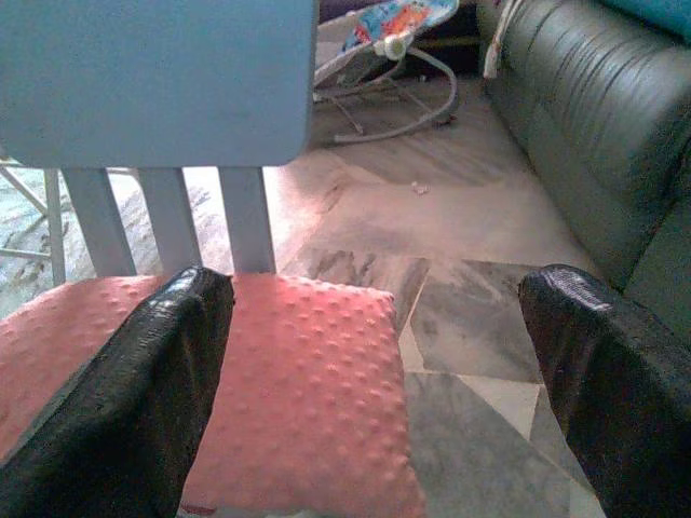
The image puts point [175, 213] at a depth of eighteen inches.
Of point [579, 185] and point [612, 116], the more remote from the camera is point [579, 185].
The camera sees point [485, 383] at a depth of twenty-eight inches.
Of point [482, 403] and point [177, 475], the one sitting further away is point [482, 403].
